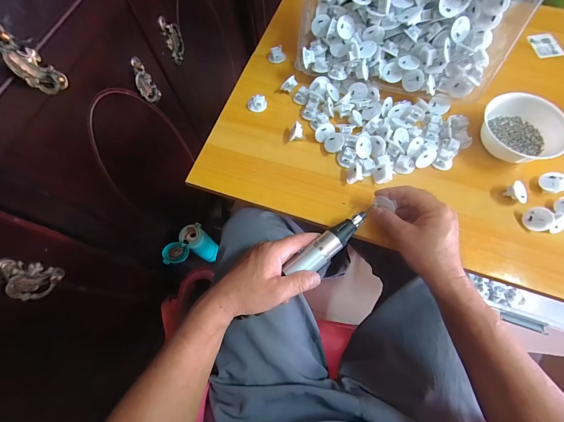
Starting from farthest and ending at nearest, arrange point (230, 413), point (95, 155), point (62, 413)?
point (62, 413) → point (95, 155) → point (230, 413)

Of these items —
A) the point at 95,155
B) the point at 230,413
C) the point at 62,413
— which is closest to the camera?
the point at 230,413

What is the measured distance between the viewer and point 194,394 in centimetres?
30.6

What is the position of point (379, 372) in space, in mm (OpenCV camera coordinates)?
(148, 246, 432)

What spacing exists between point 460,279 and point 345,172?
0.211 meters

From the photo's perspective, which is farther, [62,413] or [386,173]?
[62,413]

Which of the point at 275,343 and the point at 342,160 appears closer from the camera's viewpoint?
the point at 275,343

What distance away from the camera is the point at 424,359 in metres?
0.414

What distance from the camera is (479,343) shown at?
0.972ft

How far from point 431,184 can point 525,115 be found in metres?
0.186

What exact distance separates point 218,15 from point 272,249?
1.921 feet

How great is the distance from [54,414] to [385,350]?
554 mm

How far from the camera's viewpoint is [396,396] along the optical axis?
1.306 feet

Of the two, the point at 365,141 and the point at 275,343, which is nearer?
the point at 275,343

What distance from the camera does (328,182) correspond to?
0.440 metres

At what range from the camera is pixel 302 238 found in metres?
0.365

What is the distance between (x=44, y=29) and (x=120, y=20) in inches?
5.49

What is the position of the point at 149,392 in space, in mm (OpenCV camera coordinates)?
(-134, 184, 287)

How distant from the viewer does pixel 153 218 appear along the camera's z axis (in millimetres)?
637

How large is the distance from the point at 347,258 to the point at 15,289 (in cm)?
59.6

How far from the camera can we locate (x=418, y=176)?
1.416 ft

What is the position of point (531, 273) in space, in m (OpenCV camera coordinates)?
(0.342, 0.085, 0.388)

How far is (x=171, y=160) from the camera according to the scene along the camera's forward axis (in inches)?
24.77
